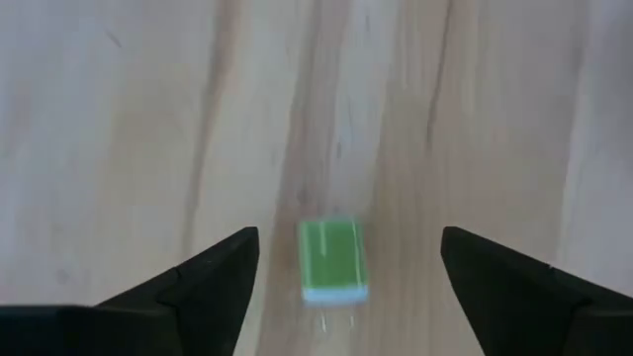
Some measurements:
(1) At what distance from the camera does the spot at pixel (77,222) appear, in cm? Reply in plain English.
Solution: Roughly 17.0 cm from the viewpoint.
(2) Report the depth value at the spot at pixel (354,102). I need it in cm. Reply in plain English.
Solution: Approximately 16.6 cm.
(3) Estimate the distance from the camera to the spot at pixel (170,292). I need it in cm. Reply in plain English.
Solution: 6.3 cm or so.
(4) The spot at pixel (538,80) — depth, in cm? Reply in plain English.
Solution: Maybe 16.2 cm.
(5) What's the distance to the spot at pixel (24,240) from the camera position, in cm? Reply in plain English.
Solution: Roughly 17.0 cm from the viewpoint.
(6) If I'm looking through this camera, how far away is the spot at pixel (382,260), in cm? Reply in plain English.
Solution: 16.1 cm, roughly.
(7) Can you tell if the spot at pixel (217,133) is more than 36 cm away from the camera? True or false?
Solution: False.
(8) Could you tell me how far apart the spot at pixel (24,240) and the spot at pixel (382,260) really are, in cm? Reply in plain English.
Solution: It's about 19.0 cm.
